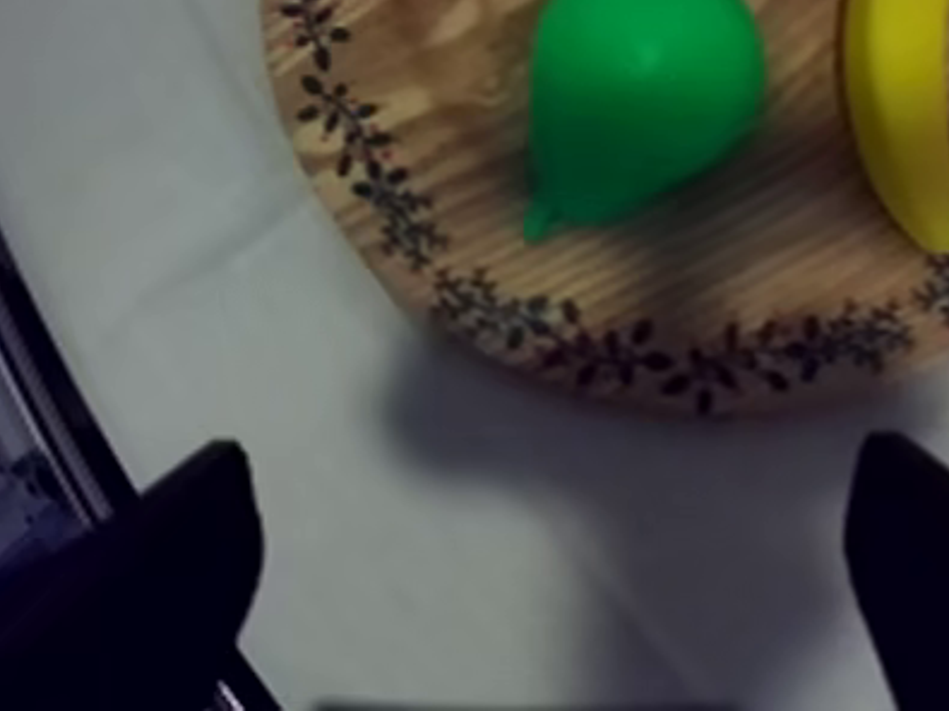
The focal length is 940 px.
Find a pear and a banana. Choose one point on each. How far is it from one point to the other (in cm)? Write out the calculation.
Pear: pixel (640, 75), depth ≈ 23.4 cm
Banana: pixel (935, 27), depth ≈ 24.4 cm
Gap across the image ≈ 8.6 cm
Depth gap = 24.4 − 23.4 = 1.0 cm
Total distance = √(gap across the image² + depth gap²) = √(8.6² + 1.0²) = 8.7 cm
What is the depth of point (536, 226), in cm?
27.9
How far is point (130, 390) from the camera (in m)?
0.306
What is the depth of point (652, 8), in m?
0.232
